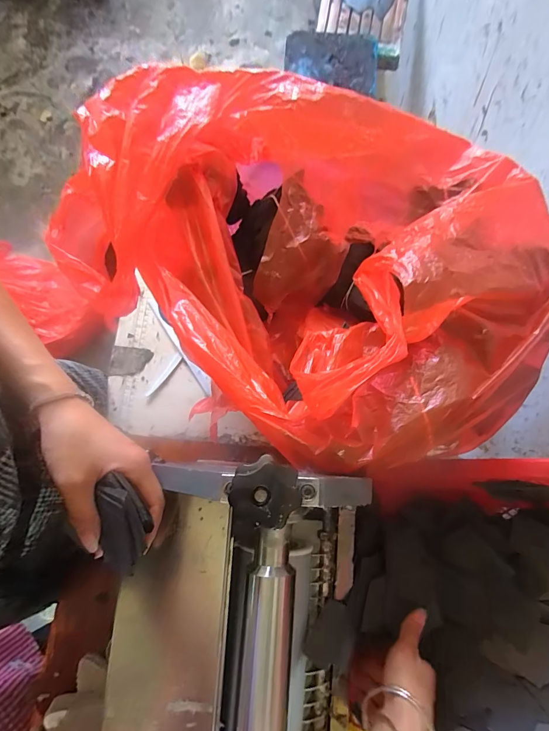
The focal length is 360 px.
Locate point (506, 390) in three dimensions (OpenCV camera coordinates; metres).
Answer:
(0.226, 0.026, 0.328)

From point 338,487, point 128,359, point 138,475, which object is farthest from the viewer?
point 128,359

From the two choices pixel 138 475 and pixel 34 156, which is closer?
pixel 138 475

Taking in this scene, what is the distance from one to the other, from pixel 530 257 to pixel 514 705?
44.7 cm

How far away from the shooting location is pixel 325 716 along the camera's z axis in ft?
1.03

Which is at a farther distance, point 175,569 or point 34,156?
point 34,156

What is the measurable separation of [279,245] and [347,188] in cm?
16.4

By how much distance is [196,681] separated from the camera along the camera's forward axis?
0.978 feet

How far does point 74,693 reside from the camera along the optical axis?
462 millimetres

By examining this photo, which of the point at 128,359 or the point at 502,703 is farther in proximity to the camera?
the point at 128,359

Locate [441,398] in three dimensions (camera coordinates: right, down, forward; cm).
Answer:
(13.8, 2.8, 28.0)

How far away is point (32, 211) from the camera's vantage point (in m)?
1.69

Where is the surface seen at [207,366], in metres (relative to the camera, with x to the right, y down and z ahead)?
(-0.058, 0.004, 0.335)

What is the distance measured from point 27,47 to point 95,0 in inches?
16.50

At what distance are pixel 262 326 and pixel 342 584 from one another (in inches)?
11.04

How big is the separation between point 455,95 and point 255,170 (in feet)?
2.60

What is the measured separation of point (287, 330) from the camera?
0.47m

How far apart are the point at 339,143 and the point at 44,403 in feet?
1.34

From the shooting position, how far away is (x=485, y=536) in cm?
39.5

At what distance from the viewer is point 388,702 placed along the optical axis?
27.8cm

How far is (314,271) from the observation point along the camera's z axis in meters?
0.40

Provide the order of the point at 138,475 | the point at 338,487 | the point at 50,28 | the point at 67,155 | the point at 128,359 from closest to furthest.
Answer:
1. the point at 338,487
2. the point at 138,475
3. the point at 128,359
4. the point at 67,155
5. the point at 50,28

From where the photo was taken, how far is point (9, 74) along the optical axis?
6.565ft
